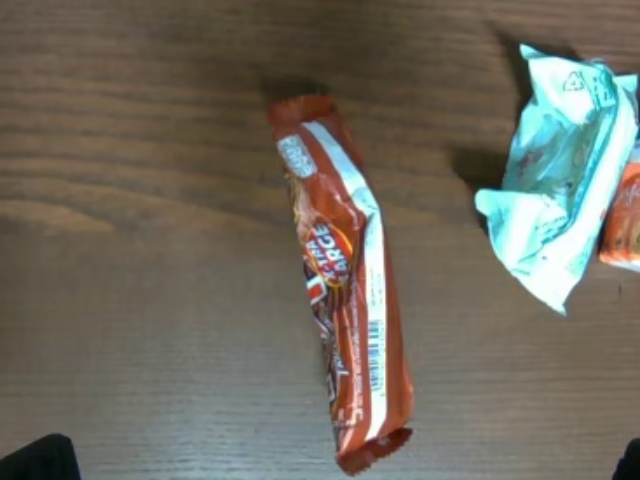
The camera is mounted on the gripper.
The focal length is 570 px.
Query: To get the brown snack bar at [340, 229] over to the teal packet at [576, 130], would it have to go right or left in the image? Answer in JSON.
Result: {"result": "right"}
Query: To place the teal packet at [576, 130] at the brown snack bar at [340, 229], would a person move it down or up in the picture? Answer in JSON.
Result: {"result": "down"}
